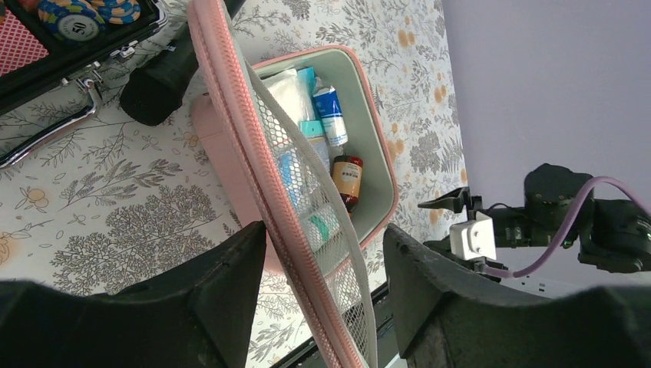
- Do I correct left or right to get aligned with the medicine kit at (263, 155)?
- left
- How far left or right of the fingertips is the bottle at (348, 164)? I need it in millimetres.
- right: 34 mm
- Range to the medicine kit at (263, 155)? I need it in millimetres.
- 113 mm
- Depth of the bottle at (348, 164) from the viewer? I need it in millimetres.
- 492 mm
